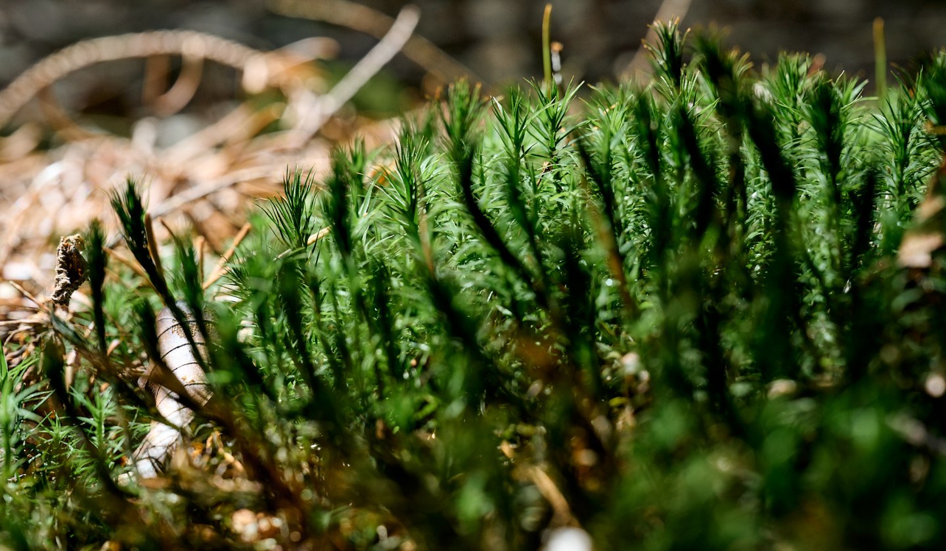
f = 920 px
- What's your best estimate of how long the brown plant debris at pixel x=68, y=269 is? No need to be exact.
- 13 millimetres
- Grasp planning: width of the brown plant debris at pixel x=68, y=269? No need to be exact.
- 5 millimetres
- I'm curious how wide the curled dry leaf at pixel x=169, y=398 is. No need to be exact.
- 12 millimetres
